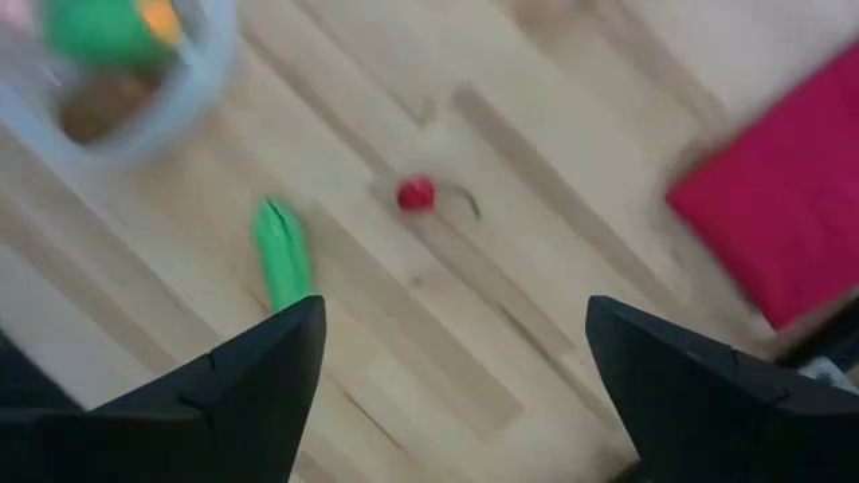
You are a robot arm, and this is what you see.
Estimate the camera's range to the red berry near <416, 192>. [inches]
11.4 inches

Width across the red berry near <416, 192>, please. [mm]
25 millimetres

